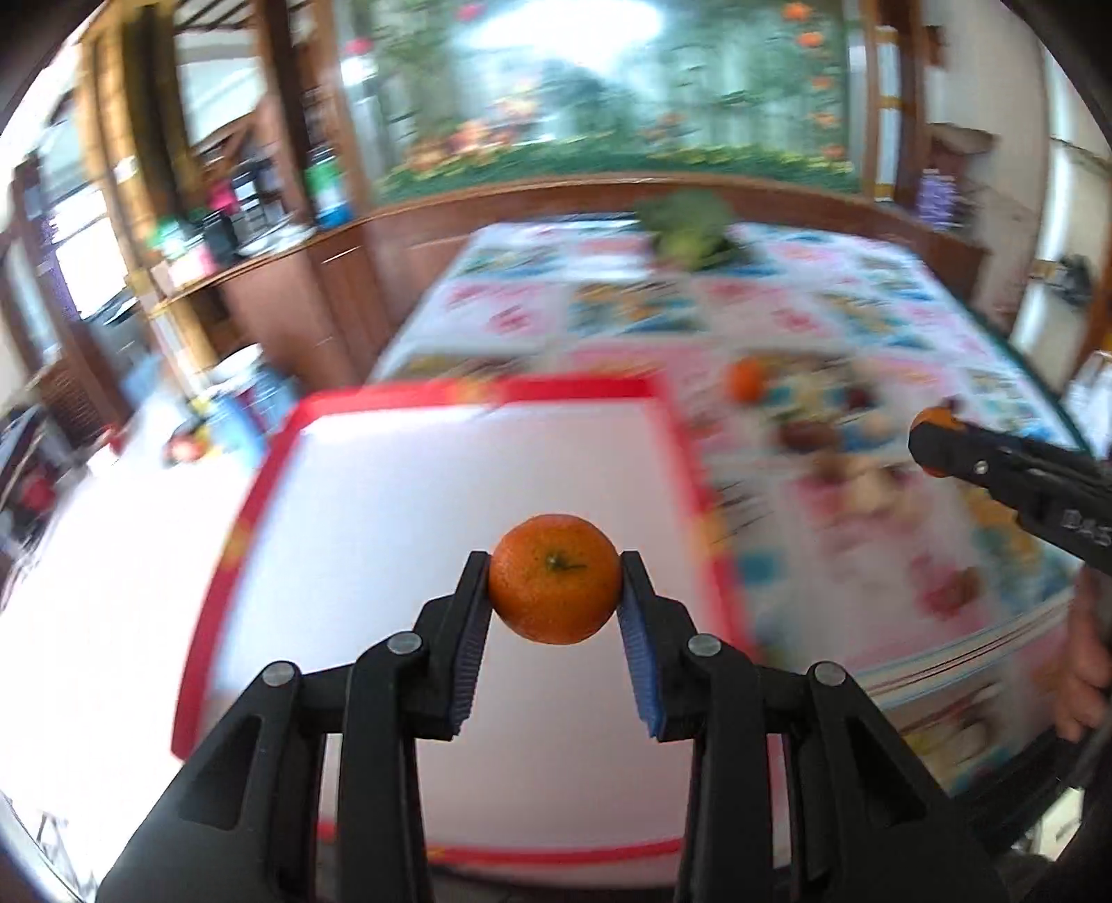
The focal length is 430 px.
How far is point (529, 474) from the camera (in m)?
0.244
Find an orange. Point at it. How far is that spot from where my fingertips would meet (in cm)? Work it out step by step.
Where the fingertips would meet: at (550, 569), depth ≈ 13.1 cm
Orange: at (554, 584), depth ≈ 9.5 cm
Forward = object depth - fingertip depth = 9.5 - 13.1 = -3.6 cm
Right of the fingertips ≈ 0.1 cm
Down from the fingertips ≈ -0.6 cm
Total distance = √(forward² + right² + down²) = √((-3.6)² + 0.1² + (-0.6)²) = 3.7 cm
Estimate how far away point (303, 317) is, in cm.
125.8
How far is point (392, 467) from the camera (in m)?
0.253
